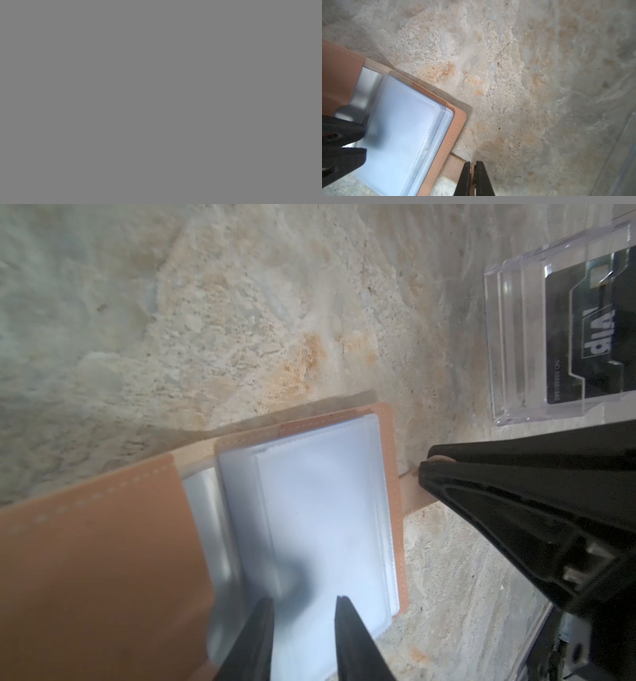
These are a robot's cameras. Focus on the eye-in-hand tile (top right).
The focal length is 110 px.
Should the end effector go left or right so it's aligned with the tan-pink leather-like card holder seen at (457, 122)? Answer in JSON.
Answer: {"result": "left"}
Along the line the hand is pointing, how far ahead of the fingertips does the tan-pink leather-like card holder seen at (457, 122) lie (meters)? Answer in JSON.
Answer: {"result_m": 0.023}
